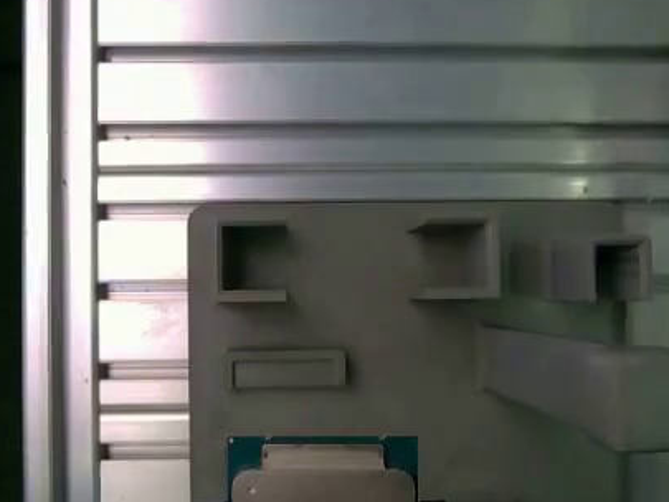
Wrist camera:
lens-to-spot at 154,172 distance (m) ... 0.326
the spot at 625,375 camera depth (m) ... 0.192
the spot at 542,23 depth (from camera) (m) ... 0.349
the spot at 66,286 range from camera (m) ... 0.318
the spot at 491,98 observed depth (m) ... 0.344
